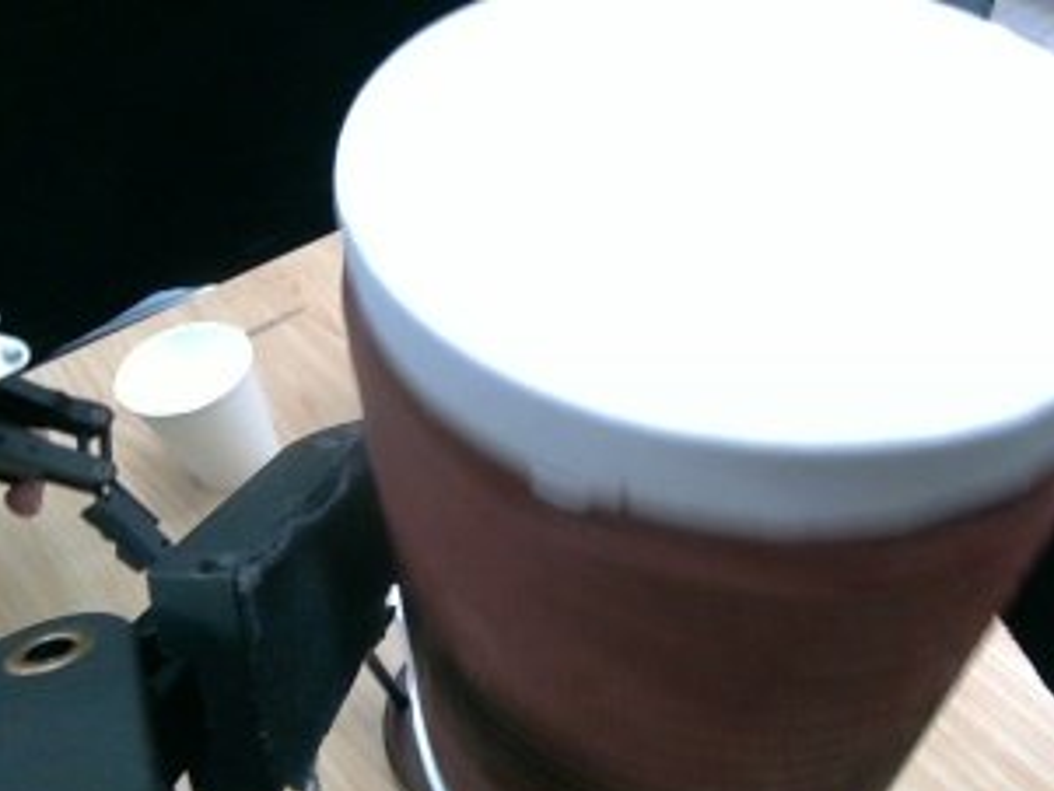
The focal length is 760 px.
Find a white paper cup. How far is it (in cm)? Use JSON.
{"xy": [229, 442], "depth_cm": 46.1}
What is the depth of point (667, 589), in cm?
6.1
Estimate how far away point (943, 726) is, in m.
0.401
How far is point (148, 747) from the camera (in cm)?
5.1
